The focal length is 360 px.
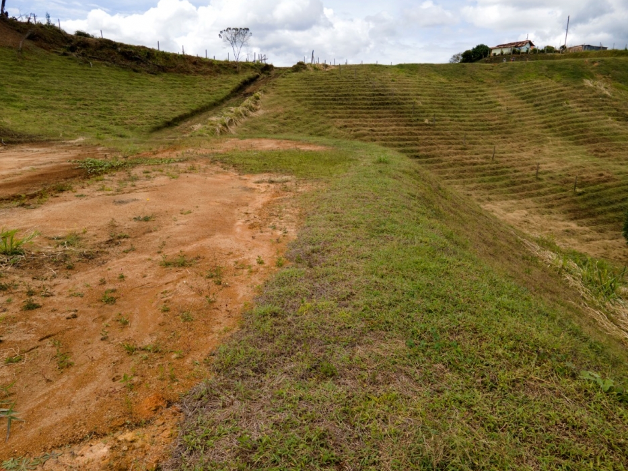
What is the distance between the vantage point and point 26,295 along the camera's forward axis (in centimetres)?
459

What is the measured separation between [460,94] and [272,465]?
1325 inches

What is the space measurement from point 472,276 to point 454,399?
281cm

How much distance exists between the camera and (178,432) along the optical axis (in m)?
3.03

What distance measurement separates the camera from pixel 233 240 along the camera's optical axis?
6622 mm

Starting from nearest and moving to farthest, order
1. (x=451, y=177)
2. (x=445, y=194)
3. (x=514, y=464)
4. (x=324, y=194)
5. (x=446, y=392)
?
(x=514, y=464) → (x=446, y=392) → (x=324, y=194) → (x=445, y=194) → (x=451, y=177)

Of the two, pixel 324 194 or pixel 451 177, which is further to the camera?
pixel 451 177

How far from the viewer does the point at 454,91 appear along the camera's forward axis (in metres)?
31.3

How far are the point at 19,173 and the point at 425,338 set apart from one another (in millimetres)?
10749

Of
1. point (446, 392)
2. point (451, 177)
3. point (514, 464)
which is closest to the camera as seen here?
point (514, 464)

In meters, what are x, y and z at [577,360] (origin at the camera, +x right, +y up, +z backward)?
(3.06, -1.45, -4.19)

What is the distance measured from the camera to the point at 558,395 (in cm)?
359

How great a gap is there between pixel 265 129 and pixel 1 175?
1423cm

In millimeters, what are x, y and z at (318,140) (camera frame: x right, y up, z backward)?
(211, 4941, -18946)

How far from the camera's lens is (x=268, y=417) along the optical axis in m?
3.15

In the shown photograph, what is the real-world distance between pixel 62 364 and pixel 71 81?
25.4 m

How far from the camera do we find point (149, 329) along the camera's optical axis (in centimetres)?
420

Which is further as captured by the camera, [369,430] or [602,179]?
[602,179]

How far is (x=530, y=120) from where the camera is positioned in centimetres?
2744

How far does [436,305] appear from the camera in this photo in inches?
188

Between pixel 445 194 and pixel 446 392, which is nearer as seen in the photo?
pixel 446 392

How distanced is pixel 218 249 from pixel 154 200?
9.65 ft

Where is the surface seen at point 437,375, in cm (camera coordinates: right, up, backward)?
(126, -143, -369)
